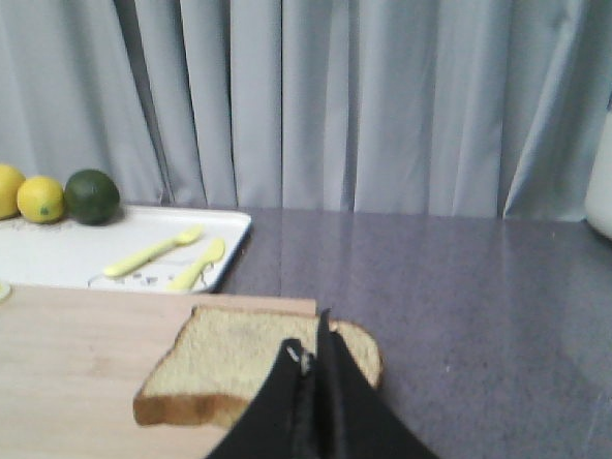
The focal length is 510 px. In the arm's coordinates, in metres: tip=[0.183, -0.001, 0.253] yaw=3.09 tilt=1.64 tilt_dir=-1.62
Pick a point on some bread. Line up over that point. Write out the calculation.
Bread: at (218, 362)
Spot straight below the gripper: below the image
Offset right in the image ≈ -0.062 m
Offset up in the image ≈ 0.188 m
Image right, in the arm's axes = (cos(yaw), sin(yaw)) = (cos(3.09), sin(3.09)) = (-0.999, 0.052)
Image up, in the arm's axes = (-sin(yaw), cos(yaw)) = (-0.052, -0.999)
Move = offset right × image right + offset up × image up = -0.062 × (-0.999, 0.052) + 0.188 × (-0.052, -0.999) = (0.052, -0.191) m
Goal = tip + move = (0.183, -0.001) + (0.052, -0.191) = (0.235, -0.192) m
Length of the move = √(0.052² + (-0.191)²) = 0.198 m
Lined up already (within 0.02 m)? 0.198 ≥ 0.02, so no
